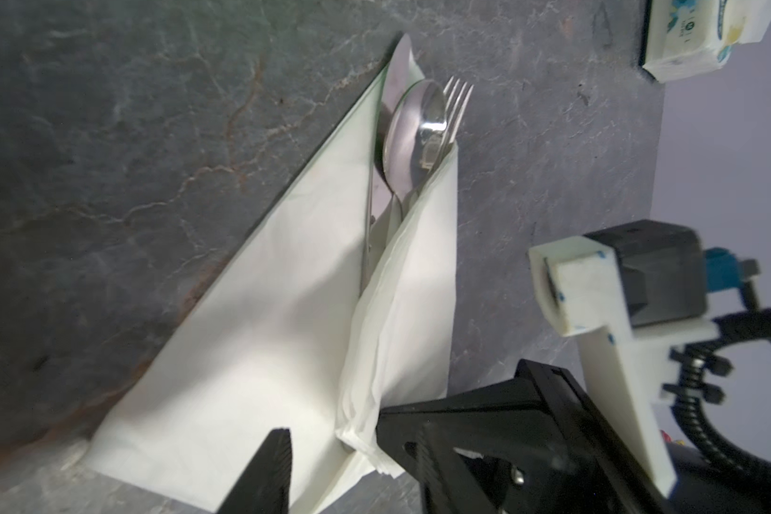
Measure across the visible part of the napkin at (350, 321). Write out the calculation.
Real size ≈ 17.4 cm
Opposite edges: (202, 508), (456, 189)
Size in the image = √((456 − 202)² + (508 − 189)²) = 408 px
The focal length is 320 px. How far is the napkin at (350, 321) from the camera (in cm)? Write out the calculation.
Distance = focal length × real size ÷ size in the image = 320 × 17.4 ÷ 408 = 13.6 cm
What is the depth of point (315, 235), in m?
0.14
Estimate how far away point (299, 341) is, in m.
0.14
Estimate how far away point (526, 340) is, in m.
0.27
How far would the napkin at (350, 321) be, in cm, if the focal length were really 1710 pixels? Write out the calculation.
Distance = focal length × real size ÷ size in the image = 1710 × 17.4 ÷ 408 = 72.9 cm
